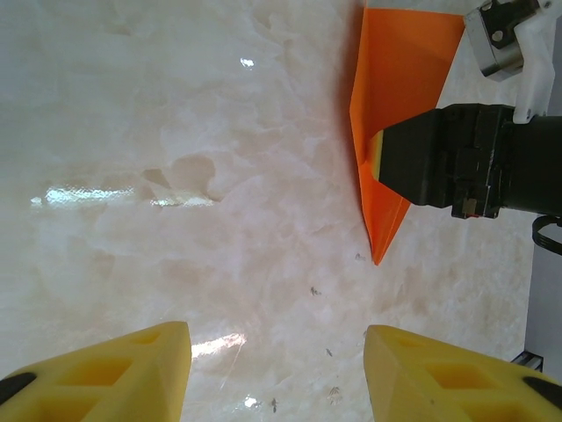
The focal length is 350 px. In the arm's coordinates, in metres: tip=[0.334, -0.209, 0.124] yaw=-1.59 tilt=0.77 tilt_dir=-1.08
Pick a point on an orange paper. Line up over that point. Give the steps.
Orange paper: pixel (407, 46)
Going straight down, the gripper lands at: (139, 262)
Gap right in the picture: about 0.175 m
Gap up in the picture: about 0.136 m
Picture right, in the arm's axes = (cos(yaw), sin(yaw)) = (cos(-1.59), sin(-1.59)) = (-0.019, -1.000)
Picture up, in the arm's axes = (-sin(yaw), cos(yaw)) = (1.000, -0.019)
Move = gap right * picture right + gap up * picture up = 0.175 * (-0.019, -1.000) + 0.136 * (1.000, -0.019) = (0.133, -0.178) m
New position = tip + move = (0.334, -0.209) + (0.133, -0.178) = (0.467, -0.387) m
Length of the move = sqrt(0.133^2 + (-0.178)^2) = 0.222 m
Already lined up (within 0.02 m)? 0.222 >= 0.02, so no
